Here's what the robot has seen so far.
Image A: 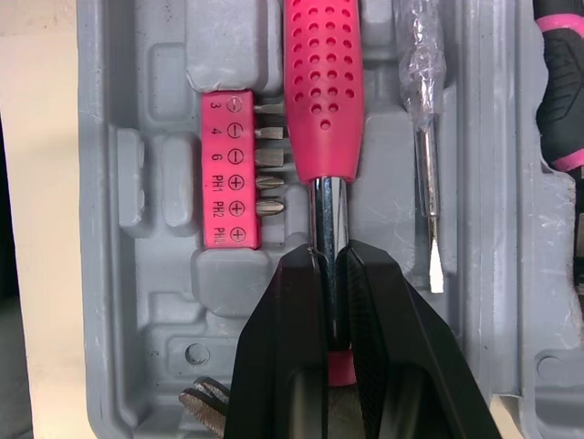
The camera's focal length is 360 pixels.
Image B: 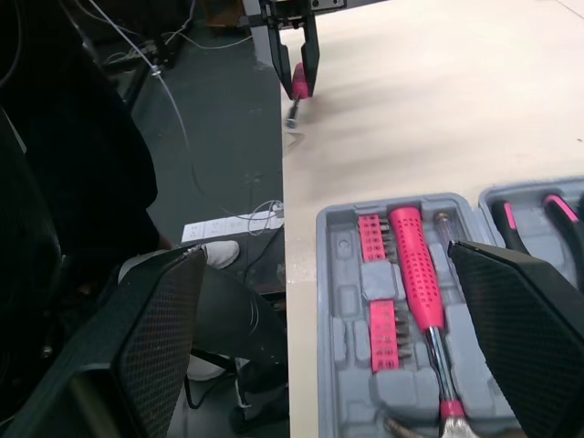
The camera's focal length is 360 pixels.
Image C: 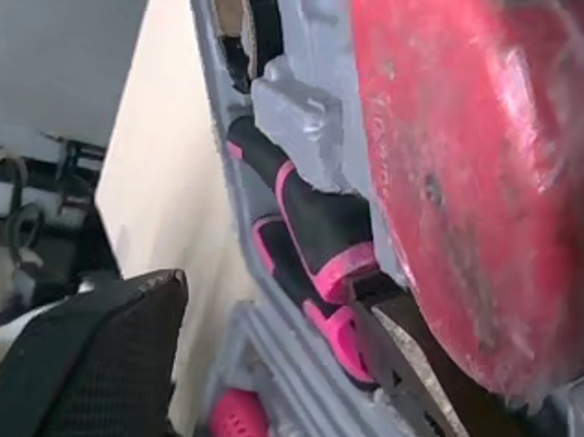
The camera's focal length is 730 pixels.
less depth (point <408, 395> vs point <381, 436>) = Point <408, 395>
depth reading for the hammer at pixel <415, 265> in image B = 10.2 inches
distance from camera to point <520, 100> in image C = 2.6 inches
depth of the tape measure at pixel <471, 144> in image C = 2.9 inches
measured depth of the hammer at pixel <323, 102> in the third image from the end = 3.7 inches
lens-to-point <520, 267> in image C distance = 2.9 inches
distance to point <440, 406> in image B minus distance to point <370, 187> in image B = -5.4 inches
